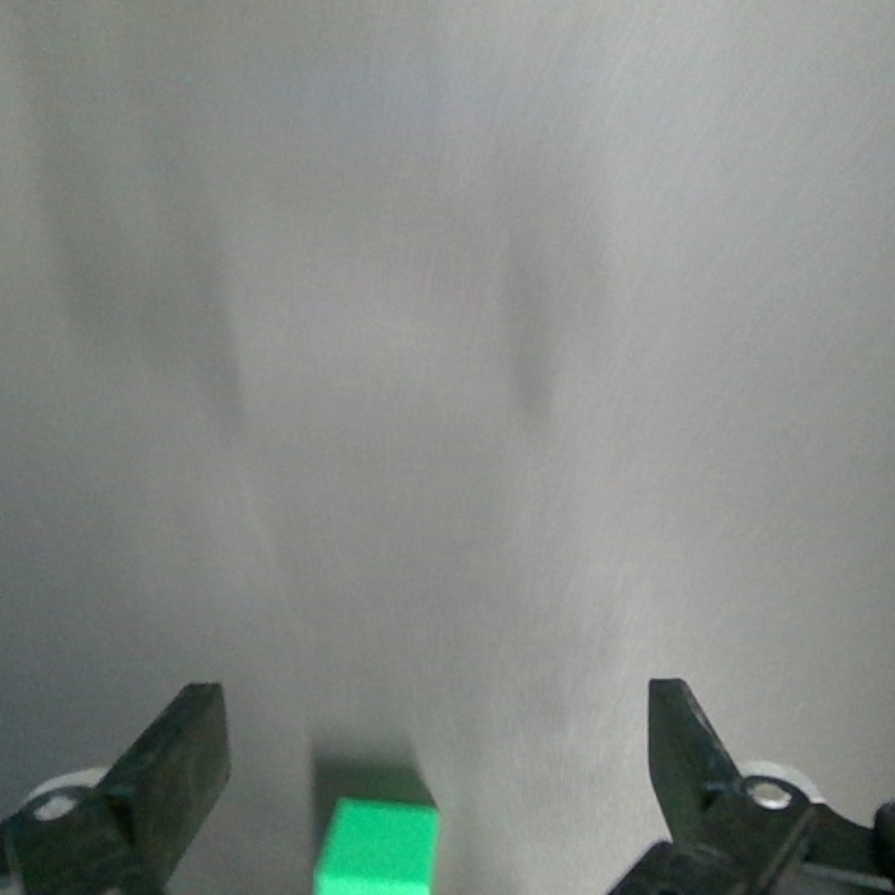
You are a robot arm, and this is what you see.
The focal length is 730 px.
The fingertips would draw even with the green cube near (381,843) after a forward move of 0.07m.
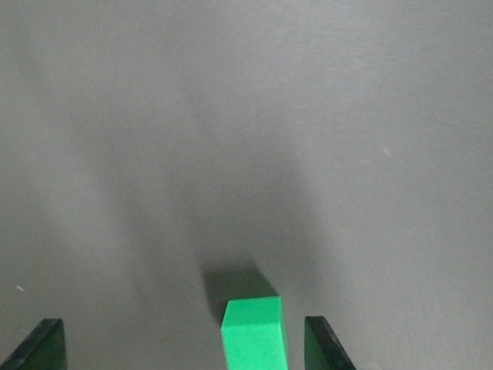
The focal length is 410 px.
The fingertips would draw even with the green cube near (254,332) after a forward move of 0.07m.
